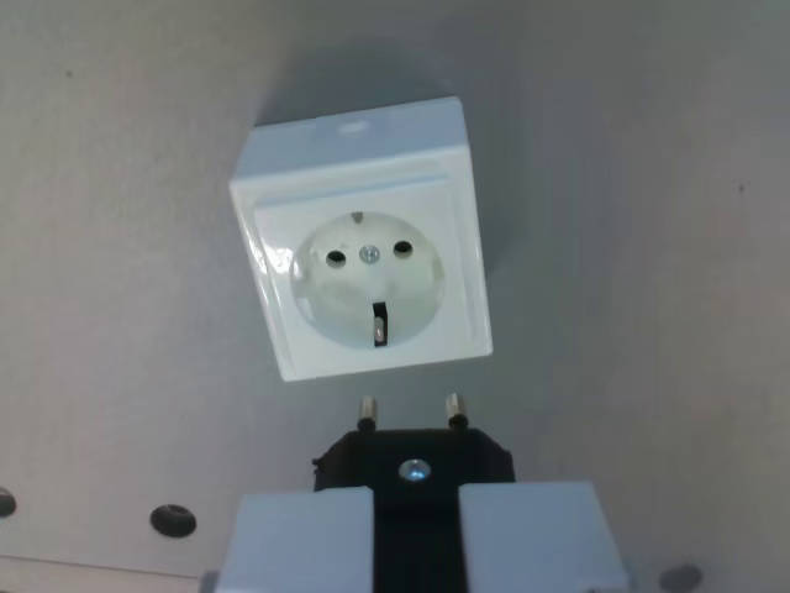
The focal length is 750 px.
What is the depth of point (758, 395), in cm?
27.2
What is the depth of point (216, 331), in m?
0.258
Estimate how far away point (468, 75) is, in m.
0.219
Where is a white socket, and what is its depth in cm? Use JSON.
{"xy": [354, 203], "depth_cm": 18.2}
